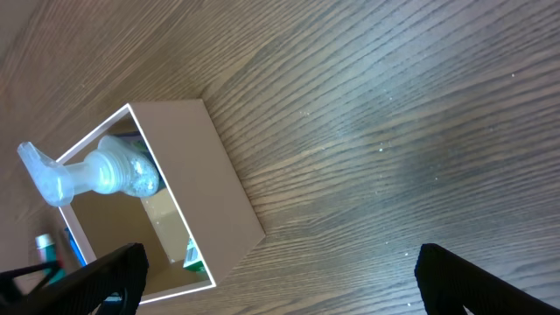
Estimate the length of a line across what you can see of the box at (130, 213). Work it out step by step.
True size ≈ 21.3 cm
Edges: (75, 240), (231, 166)
Size in pixels = √((231 - 75)² + (240 - 166)²) = 173 px
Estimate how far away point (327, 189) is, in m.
0.30
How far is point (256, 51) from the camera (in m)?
0.31
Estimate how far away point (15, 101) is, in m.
0.53
